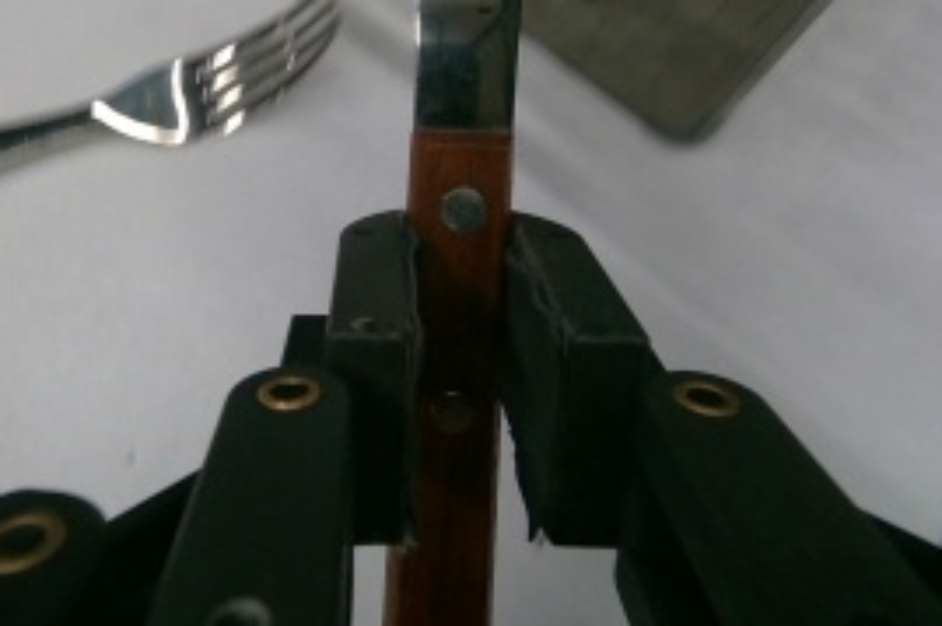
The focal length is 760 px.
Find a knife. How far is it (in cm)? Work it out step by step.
Position in the image: (456, 194)
Edges: (408, 214), (506, 218)
Size in pixels = sqrt((506 - 408)^2 + (218 - 214)^2) = 98 px
True size: about 1.1 cm
Depth = focal length * true size / size in pixels = 760 * 1.1 / 98 = 8.5 cm
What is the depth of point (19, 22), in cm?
20.9
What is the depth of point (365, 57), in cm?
20.1
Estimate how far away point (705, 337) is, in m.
0.17
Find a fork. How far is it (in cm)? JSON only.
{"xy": [190, 99], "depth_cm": 19.7}
